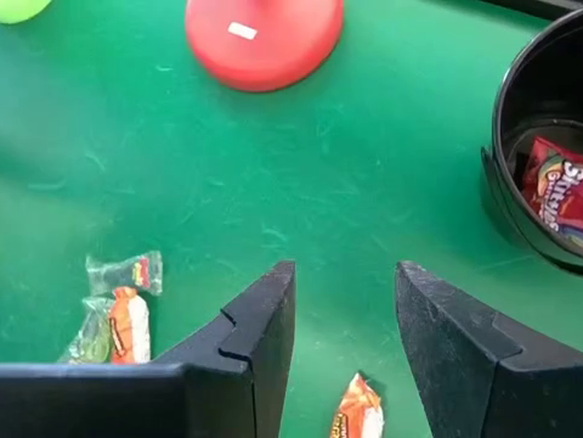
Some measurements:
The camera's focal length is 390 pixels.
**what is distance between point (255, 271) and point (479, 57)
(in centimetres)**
26.1 centimetres or so.

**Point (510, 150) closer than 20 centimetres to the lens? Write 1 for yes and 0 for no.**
0

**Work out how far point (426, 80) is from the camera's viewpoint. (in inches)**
12.9 inches, roughly.

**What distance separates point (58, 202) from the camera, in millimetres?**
It's roughly 395 millimetres from the lens.

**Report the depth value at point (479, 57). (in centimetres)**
That's 32.1 centimetres.

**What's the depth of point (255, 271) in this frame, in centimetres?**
About 33.5 centimetres.

